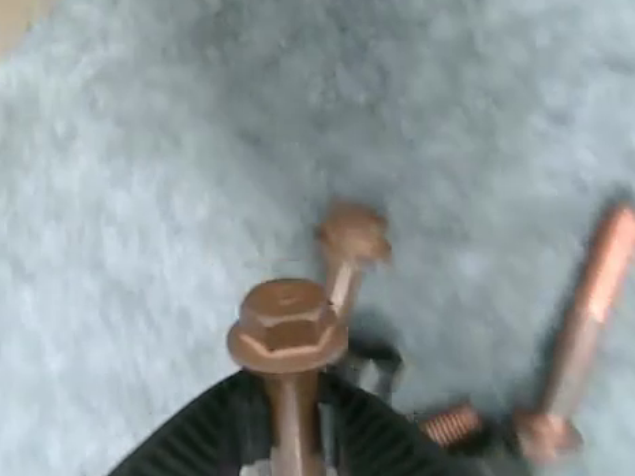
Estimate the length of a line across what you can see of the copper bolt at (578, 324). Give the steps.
Real size ≈ 7.2 cm
Edges: (538, 461), (613, 206)
Size in the image = sqrt((613 - 538)^2 + (461 - 206)^2) = 266 px
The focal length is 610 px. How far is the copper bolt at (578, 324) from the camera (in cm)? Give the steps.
Distance from the camera = focal length * real size / size in the image = 610 * 7.2 / 266 = 16.5 cm
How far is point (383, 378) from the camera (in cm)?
16.0
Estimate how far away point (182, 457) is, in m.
0.10
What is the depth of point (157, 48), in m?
0.15
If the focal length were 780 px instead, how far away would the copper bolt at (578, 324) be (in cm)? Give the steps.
Distance from the camera = focal length * real size / size in the image = 780 * 7.2 / 266 = 21.1 cm
